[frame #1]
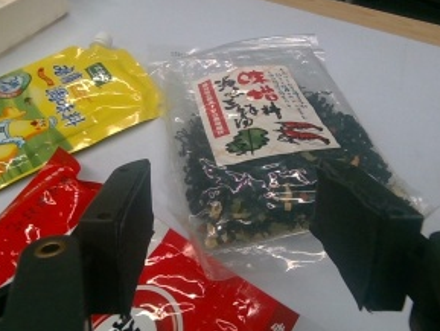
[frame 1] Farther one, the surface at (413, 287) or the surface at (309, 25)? the surface at (309, 25)
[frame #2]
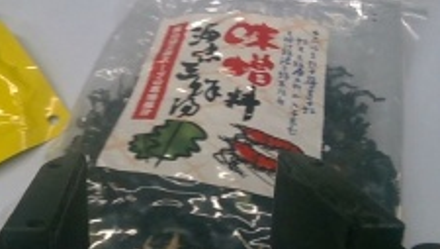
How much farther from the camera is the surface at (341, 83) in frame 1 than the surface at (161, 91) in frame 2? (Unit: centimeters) 12.9cm
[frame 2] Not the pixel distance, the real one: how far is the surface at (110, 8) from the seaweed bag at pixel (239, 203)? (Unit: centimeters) 19.3cm
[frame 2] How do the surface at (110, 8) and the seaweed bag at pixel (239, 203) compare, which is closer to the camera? the seaweed bag at pixel (239, 203)
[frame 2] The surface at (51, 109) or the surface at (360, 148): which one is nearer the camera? the surface at (360, 148)
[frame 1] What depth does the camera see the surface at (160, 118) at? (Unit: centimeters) 31.9cm
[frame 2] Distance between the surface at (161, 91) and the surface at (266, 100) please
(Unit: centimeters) 5.5cm
